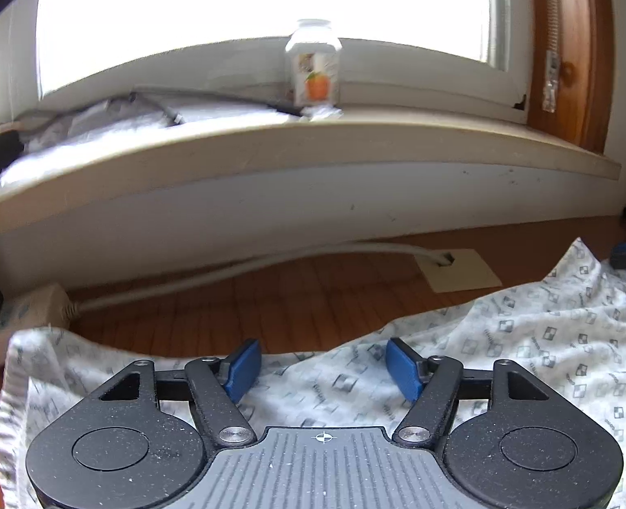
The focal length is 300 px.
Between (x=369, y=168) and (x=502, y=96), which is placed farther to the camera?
(x=502, y=96)

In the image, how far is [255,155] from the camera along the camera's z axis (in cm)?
17.6

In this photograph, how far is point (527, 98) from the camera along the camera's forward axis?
0.329 m

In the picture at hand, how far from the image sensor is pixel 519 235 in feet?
0.952

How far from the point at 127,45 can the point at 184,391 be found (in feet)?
1.193

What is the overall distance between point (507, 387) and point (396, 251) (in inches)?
6.74

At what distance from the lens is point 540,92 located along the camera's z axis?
30.3cm

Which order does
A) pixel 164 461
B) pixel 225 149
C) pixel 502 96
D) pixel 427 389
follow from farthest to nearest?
pixel 502 96
pixel 225 149
pixel 427 389
pixel 164 461

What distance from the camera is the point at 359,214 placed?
263 mm

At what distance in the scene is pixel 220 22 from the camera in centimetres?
25.1

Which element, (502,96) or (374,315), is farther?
(502,96)

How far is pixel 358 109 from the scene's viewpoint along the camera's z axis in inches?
9.64

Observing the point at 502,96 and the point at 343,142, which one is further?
the point at 502,96

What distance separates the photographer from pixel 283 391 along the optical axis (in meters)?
0.133

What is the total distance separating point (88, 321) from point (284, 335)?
0.163 metres

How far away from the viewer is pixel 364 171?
243 millimetres

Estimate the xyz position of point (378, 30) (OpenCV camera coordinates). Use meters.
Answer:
(0.075, -0.272, 0.287)

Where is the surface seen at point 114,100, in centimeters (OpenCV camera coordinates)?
(-19.3, -15.1, 21.9)

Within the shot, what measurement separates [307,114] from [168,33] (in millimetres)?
228

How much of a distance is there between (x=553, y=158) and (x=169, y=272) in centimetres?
39.0

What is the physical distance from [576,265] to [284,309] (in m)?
0.259

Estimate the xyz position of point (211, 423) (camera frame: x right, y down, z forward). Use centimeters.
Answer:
(-2.5, 4.1, 6.2)

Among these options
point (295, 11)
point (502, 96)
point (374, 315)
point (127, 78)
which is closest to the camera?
point (374, 315)
